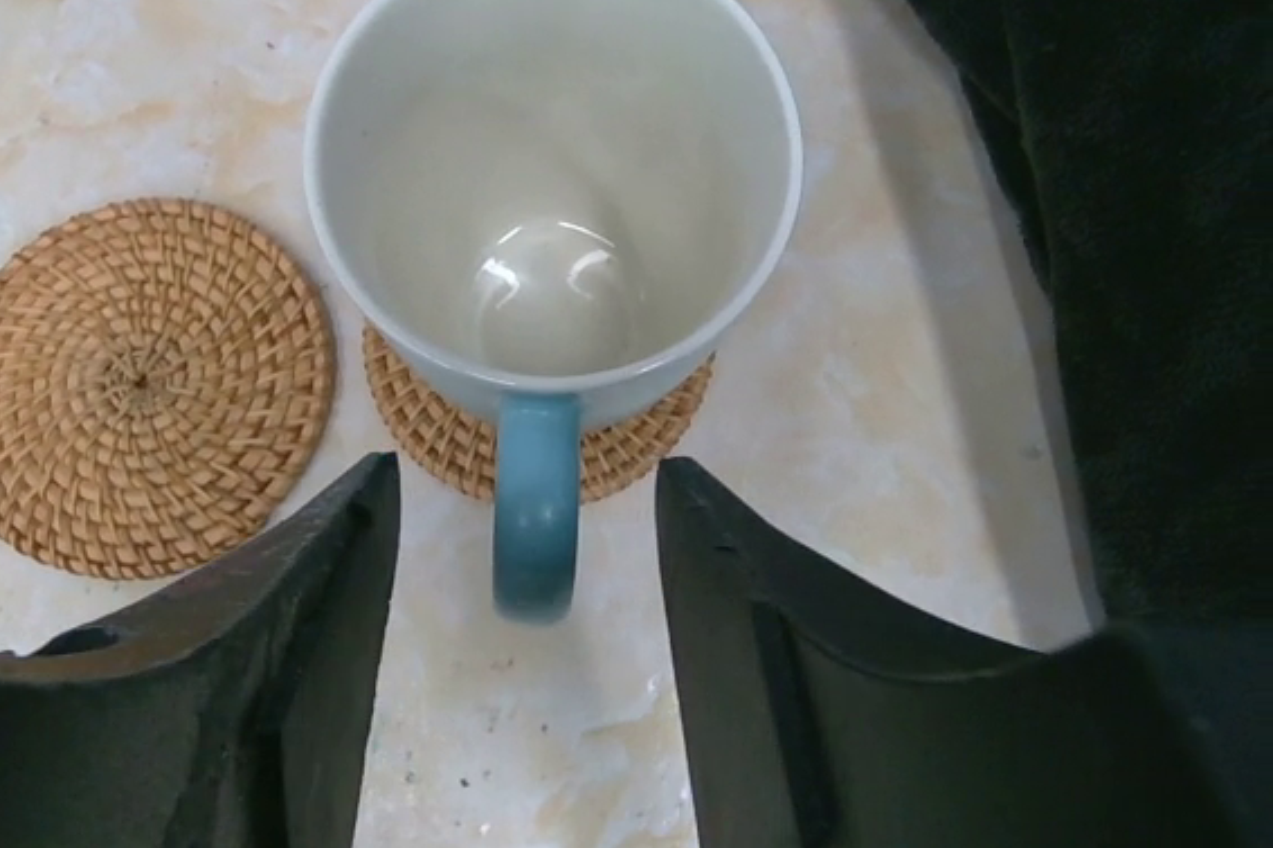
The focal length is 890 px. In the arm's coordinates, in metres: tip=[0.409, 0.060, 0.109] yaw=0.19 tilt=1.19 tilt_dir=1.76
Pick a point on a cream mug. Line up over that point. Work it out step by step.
Cream mug: at (556, 145)
Going straight down, the gripper lands at: (530, 479)
Offset right in the picture ≈ 0.004 m
Offset up in the picture ≈ 0.086 m
Picture right, in the arm's axes = (cos(yaw), sin(yaw)) = (cos(0.19), sin(0.19)) = (0.982, 0.189)
Picture up, in the arm's axes = (-sin(yaw), cos(yaw)) = (-0.189, 0.982)
Move = offset right × picture right + offset up × picture up = 0.004 × (0.982, 0.189) + 0.086 × (-0.189, 0.982) = (-0.012, 0.085) m
Target = tip + move = (0.409, 0.060) + (-0.012, 0.085) = (0.397, 0.145) m
Distance to move = √((-0.012)² + 0.085²) = 0.086 m
Lined up already (within 0.02 m)? 0.086 ≥ 0.02, so no
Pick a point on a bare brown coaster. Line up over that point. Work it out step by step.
Bare brown coaster: at (136, 385)
Going straight down, the gripper lands at: (530, 479)
Offset right in the picture ≈ -0.110 m
Offset up in the picture ≈ 0.042 m
Picture right, in the arm's axes = (cos(yaw), sin(yaw)) = (cos(0.19), sin(0.19)) = (0.982, 0.189)
Picture up, in the arm's axes = (-sin(yaw), cos(yaw)) = (-0.189, 0.982)
Move = offset right × picture right + offset up × picture up = -0.110 × (0.982, 0.189) + 0.042 × (-0.189, 0.982) = (-0.116, 0.020) m
Target = tip + move = (0.409, 0.060) + (-0.116, 0.020) = (0.293, 0.080) m
Distance to move = √((-0.116)² + 0.020²) = 0.118 m
Lined up already (within 0.02 m)? 0.118 ≥ 0.02, so no
